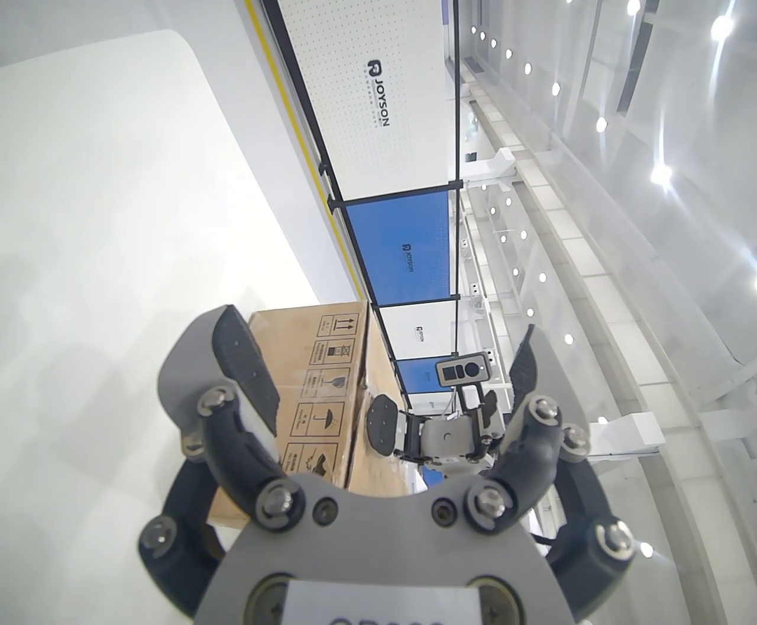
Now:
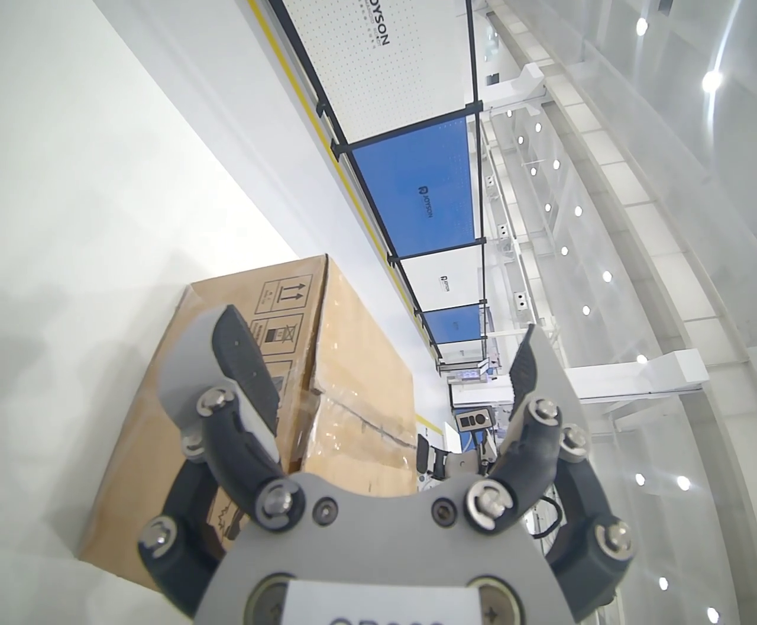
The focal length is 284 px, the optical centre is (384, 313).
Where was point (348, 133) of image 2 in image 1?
[344, 192]
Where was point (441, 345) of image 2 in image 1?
[411, 395]
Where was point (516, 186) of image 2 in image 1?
[487, 250]
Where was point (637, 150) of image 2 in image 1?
[594, 228]
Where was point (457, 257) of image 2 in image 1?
[432, 310]
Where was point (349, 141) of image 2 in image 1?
[344, 198]
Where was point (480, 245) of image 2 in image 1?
[454, 300]
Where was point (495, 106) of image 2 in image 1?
[472, 180]
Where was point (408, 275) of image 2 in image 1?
[386, 323]
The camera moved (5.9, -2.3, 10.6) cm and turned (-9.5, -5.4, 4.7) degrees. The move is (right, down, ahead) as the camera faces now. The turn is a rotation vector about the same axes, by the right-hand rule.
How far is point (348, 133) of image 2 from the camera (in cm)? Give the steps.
Same point in image 1: (344, 192)
Lens distortion: small
Corrected for the turn = (344, 192) rotated by (9.5, 5.4, -4.7) degrees = (356, 136)
Parallax in x = 356 - 348 = 8 px, too small to triangulate
Depth by eye ≈ 215.8 cm
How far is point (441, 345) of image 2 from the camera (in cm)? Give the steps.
Same point in image 1: (411, 395)
Lens distortion: small
Corrected for the turn = (411, 395) rotated by (9.5, 5.4, -4.7) degrees = (442, 343)
Parallax in y = 343 - 345 = -2 px, too small to triangulate
Depth by eye ≈ 556.5 cm
